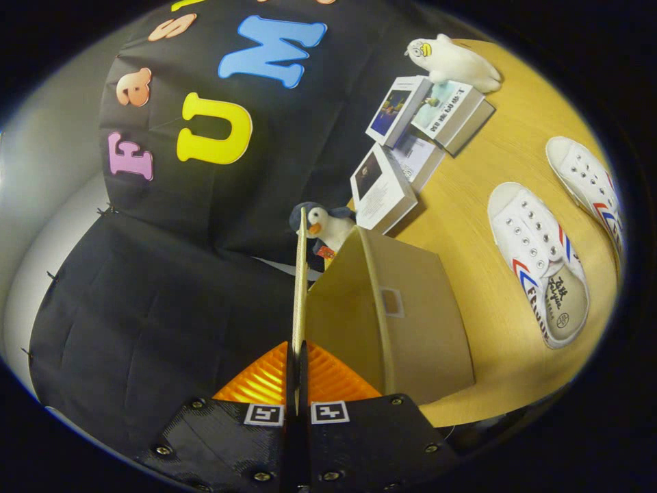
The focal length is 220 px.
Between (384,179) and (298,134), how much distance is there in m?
0.42

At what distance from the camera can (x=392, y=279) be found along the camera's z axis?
25.9 centimetres

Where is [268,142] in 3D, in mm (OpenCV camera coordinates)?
(-202, -437, 712)

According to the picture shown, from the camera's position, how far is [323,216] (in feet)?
1.82

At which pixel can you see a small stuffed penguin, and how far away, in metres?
[324,229], 0.580 metres

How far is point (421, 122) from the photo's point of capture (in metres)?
0.37

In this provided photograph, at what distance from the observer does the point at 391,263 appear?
0.28 meters

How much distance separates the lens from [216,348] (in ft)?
2.33

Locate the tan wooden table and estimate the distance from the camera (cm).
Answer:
(467, 205), 32.6 cm

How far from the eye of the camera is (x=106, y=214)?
30.74 inches

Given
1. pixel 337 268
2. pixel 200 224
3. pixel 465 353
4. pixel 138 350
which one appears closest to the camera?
pixel 465 353

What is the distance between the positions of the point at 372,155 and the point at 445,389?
1.998 feet

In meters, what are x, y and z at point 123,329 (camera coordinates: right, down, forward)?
(-0.777, 0.365, 0.533)

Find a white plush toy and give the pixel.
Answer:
(454, 61)

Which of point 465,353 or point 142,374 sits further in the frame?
point 142,374

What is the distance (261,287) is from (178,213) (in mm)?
597

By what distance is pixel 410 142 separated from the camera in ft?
1.55

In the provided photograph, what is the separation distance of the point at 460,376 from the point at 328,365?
22.9cm

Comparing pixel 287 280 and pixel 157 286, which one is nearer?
pixel 157 286

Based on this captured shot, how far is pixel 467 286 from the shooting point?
0.954ft
